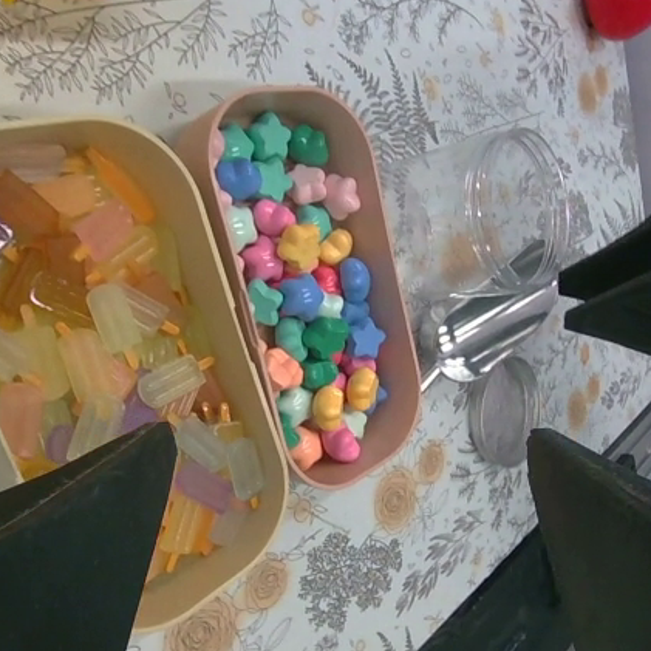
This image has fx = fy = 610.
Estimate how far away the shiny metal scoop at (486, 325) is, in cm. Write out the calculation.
Physical size: about 5.2 cm
Edge pixels: (480, 298), (495, 364)
Apparent size = sqrt((495 - 480)^2 + (364 - 298)^2) = 68 px
Depth = focal length * physical size / apparent size = 610 * 5.2 / 68 = 46.6 cm
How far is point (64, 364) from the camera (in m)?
0.227
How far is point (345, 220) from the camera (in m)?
0.332
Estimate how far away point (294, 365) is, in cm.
29.6
